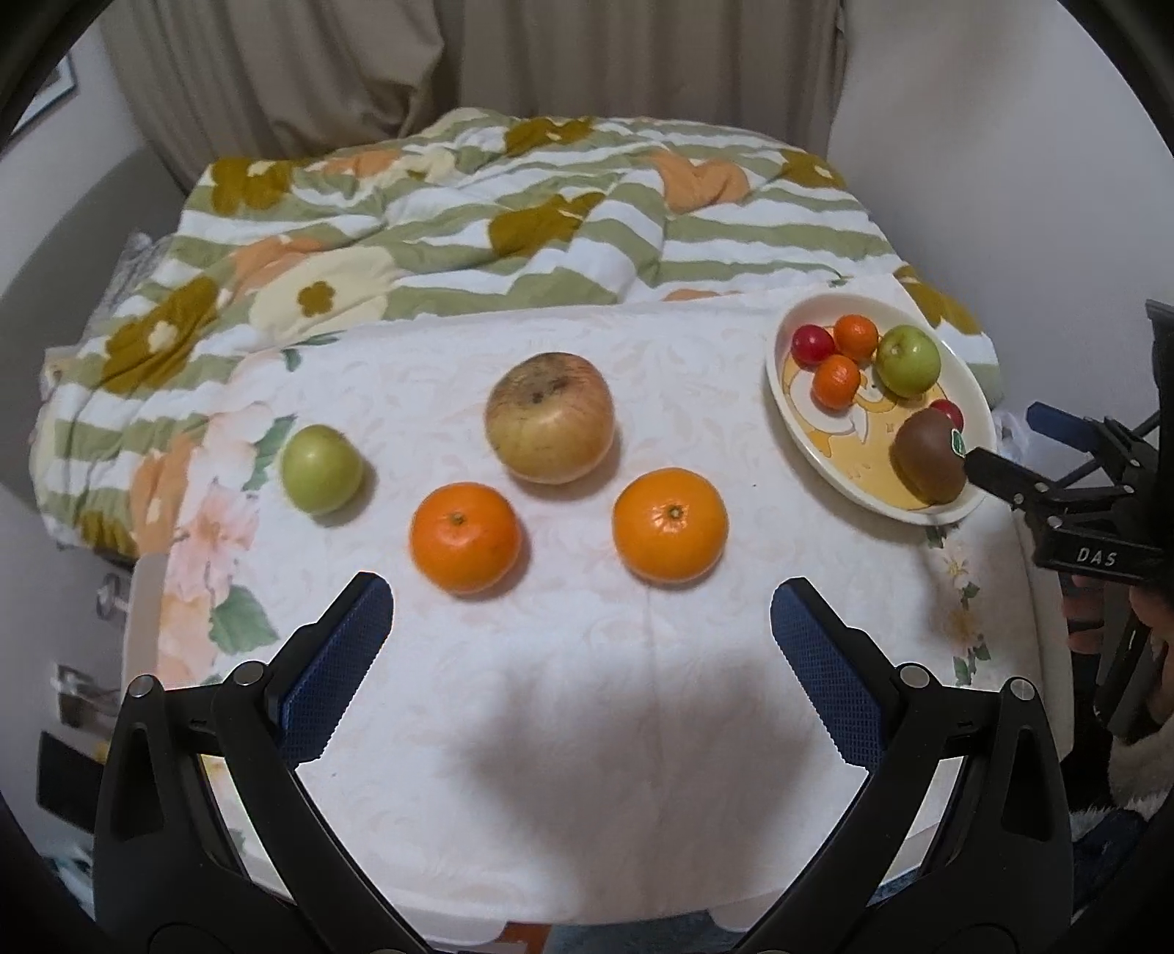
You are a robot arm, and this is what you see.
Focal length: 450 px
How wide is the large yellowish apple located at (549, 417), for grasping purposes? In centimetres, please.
6.7
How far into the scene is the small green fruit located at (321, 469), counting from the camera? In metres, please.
0.228
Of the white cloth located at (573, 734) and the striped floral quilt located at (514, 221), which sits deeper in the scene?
striped floral quilt
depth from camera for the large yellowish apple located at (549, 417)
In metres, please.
0.220
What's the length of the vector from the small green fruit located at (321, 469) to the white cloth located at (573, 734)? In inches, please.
7.8
